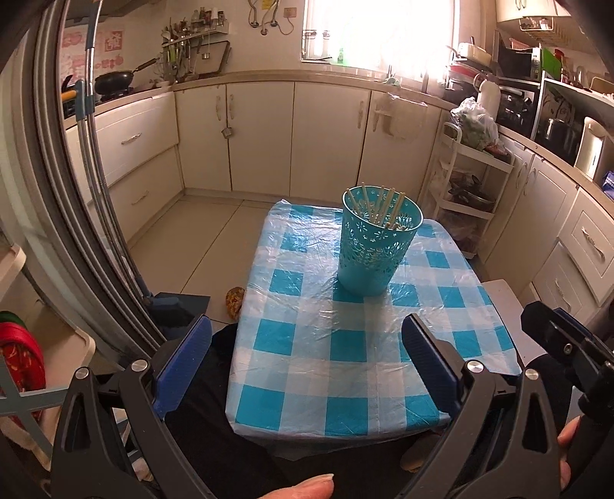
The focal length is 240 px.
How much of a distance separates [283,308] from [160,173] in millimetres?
1225

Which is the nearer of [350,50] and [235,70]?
[350,50]

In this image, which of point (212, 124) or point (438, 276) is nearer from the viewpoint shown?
point (438, 276)

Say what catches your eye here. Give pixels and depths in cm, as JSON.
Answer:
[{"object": "turquoise perforated holder", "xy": [374, 253], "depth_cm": 33.2}, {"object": "dustpan", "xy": [177, 307], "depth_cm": 57.6}, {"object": "blue-and-white checked table", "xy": [345, 365], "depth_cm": 30.3}]

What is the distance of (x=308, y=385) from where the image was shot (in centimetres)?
27.6

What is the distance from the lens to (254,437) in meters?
0.218

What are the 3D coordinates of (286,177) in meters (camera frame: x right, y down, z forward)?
(-0.104, -0.402, 1.286)

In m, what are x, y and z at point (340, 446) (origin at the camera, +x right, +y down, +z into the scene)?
(0.048, 0.265, 0.232)

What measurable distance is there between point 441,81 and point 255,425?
1.980 meters

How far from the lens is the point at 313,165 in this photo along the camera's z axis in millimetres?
1210

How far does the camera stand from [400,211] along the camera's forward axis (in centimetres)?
38.0

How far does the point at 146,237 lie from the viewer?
1122 millimetres

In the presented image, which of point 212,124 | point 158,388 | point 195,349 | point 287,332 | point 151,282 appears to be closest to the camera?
point 158,388

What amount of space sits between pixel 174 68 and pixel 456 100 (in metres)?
1.991

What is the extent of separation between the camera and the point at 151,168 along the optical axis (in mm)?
1031

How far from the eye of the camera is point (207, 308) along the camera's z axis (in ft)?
2.773

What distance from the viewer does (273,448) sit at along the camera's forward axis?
0.247 meters

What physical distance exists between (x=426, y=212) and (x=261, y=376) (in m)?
1.110
